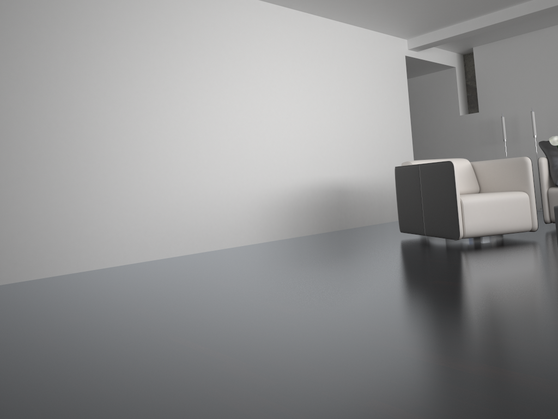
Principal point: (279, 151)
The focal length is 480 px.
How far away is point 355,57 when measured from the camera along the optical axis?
19.7 ft

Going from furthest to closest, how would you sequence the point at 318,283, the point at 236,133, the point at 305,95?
the point at 305,95 > the point at 236,133 > the point at 318,283

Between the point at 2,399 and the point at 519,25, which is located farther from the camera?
the point at 519,25

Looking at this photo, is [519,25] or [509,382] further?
[519,25]

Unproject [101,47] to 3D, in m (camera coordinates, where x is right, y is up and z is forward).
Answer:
(-1.43, 0.84, 3.86)

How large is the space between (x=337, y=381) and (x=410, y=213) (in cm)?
311

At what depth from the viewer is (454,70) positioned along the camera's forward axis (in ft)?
25.2

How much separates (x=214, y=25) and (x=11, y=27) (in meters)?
1.79

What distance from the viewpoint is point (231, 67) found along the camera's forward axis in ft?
15.5

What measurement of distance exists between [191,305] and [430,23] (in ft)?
16.7

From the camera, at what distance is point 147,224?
3979 mm

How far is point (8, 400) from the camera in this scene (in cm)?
133

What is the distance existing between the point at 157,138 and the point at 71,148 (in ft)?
2.35

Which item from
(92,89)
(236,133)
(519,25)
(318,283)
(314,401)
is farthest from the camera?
(519,25)

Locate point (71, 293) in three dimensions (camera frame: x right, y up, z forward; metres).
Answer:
(-1.22, -0.83, 2.81)

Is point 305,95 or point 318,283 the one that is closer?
point 318,283

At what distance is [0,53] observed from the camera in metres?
3.38

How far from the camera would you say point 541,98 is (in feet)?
22.0

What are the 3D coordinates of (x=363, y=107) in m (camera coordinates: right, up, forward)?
(1.05, 0.55, 6.01)

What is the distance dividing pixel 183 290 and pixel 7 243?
58.0 inches

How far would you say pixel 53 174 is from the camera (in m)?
3.53

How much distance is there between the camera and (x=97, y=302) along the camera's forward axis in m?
2.51

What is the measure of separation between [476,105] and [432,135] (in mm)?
820
